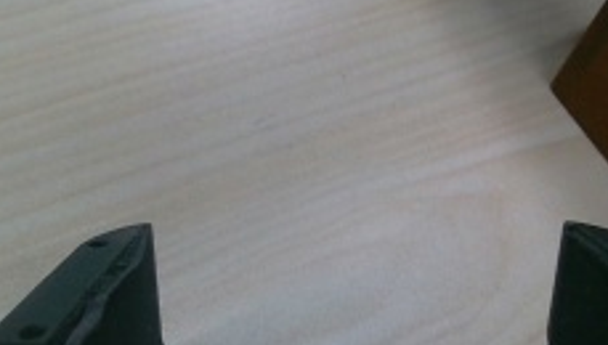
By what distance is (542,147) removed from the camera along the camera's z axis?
0.549ft

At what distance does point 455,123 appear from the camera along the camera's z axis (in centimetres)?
16.9

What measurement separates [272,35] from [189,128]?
4.3 centimetres

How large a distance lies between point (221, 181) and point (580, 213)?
97 mm

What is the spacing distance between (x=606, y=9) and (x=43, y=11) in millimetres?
161

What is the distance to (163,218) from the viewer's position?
0.146m

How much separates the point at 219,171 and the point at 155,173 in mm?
17

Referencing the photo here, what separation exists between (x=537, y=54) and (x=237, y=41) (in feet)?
0.311

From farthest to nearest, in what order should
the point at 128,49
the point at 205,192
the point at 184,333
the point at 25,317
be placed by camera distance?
the point at 128,49
the point at 205,192
the point at 184,333
the point at 25,317

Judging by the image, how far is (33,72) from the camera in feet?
0.549

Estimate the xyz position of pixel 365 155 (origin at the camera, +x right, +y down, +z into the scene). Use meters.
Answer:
(0.017, -0.005, 0.161)

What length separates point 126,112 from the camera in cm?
16.2

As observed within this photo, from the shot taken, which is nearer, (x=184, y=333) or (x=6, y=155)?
(x=184, y=333)

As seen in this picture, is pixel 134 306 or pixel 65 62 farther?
pixel 65 62

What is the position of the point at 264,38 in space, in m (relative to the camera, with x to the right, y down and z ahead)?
(-0.012, -0.041, 0.181)

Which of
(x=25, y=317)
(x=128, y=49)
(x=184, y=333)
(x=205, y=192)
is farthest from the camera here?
(x=128, y=49)

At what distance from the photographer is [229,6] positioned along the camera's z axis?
187 millimetres

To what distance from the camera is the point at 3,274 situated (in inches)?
5.31

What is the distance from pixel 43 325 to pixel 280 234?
8.6 centimetres

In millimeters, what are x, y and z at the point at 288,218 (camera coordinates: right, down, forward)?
(-4, 12, 149)

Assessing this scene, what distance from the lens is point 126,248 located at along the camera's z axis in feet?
0.276

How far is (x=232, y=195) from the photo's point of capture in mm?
151
